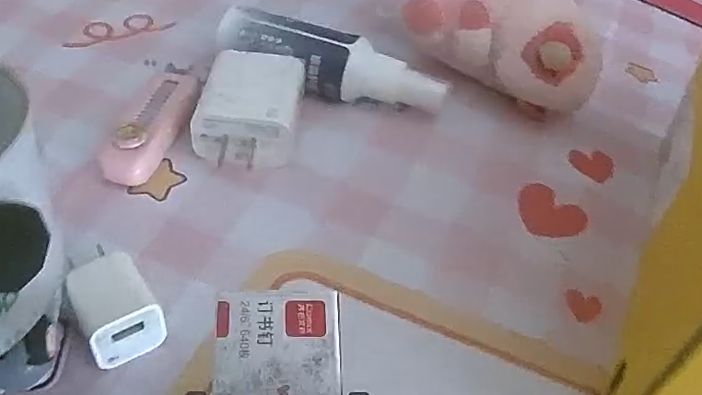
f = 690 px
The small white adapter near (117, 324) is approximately 3 centimeters in width.
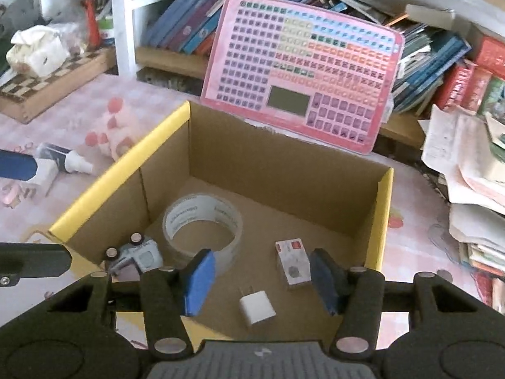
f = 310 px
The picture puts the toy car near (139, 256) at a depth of 28 centimeters.
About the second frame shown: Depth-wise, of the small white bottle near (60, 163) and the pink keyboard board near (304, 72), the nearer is the small white bottle.
